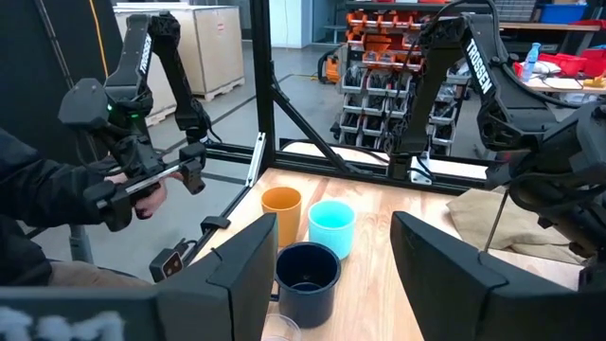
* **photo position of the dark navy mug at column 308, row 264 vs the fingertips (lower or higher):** lower
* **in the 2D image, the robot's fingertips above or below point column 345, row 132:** below
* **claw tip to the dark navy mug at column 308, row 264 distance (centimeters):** 40.9
